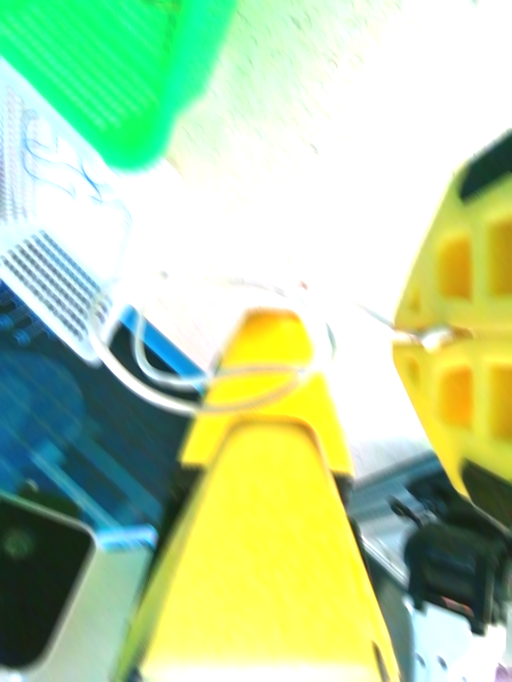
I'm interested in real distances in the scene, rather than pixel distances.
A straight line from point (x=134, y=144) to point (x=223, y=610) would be 35.5 cm long.
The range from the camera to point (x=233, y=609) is 5.8 cm.
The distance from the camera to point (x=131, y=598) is 12.6 cm.
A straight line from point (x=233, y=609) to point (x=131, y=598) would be 8.8 cm long.
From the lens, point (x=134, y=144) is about 33.7 cm away.
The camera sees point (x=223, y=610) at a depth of 5.8 cm.
